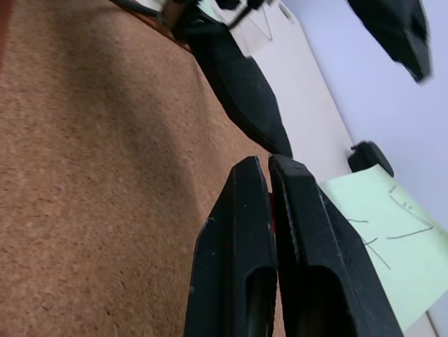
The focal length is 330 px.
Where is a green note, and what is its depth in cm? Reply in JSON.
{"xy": [417, 259], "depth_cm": 16.3}
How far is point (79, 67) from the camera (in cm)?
17.8
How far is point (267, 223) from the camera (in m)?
0.066
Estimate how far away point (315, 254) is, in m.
0.060
